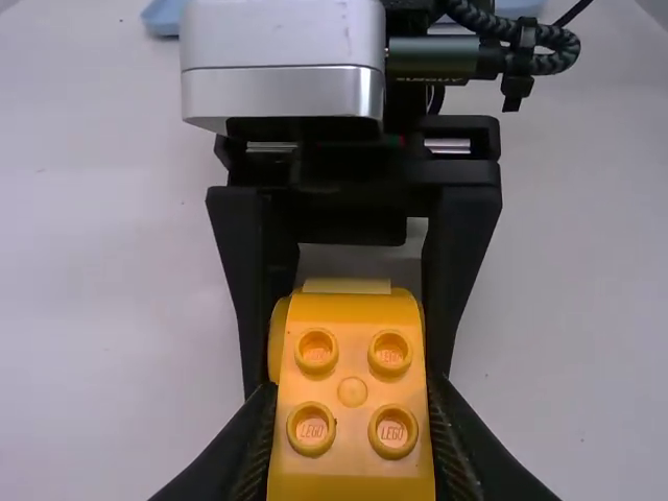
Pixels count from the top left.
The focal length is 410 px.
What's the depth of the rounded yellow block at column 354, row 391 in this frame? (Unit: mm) Its depth is about 88 millimetres.
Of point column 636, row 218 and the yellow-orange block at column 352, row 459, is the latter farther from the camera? No.
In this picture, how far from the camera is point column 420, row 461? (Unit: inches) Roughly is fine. Roughly 3 inches.
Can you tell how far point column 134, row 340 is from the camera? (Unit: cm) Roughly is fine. Around 18 centimetres.
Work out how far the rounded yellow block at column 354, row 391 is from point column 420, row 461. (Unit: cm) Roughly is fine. The distance is about 2 centimetres.
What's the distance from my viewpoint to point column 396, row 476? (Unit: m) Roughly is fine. The camera is 0.08 metres from point column 396, row 476.
